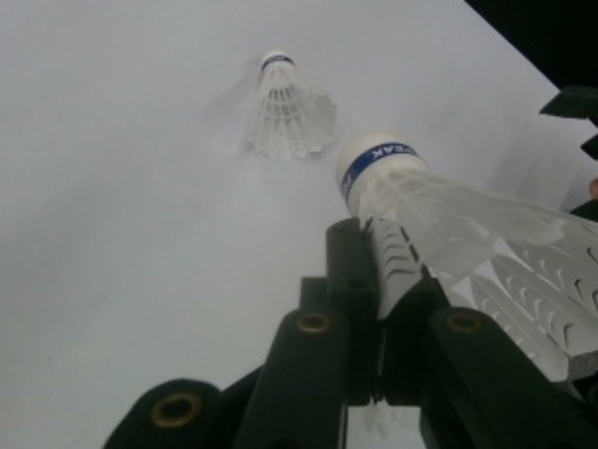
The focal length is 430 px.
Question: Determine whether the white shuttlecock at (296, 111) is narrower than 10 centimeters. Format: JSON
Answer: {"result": true}

